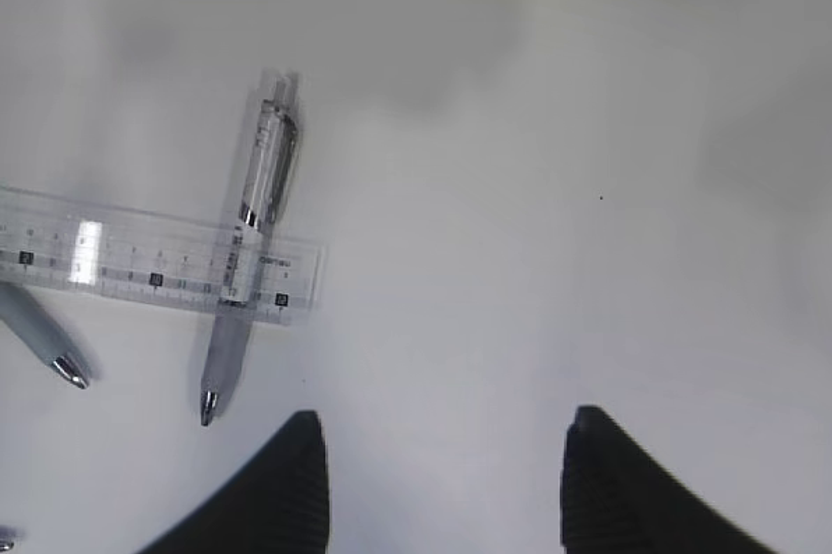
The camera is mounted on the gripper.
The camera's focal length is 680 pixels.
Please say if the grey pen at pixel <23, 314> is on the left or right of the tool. left
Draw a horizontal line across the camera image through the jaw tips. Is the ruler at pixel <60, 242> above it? yes
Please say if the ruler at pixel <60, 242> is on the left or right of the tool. left
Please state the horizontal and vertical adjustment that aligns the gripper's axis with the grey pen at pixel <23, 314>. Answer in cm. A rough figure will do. left: 17 cm; down: 5 cm
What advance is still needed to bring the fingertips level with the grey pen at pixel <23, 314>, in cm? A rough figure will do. 15 cm
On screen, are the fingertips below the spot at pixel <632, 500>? no
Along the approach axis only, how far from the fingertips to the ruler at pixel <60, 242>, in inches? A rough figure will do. 6 in
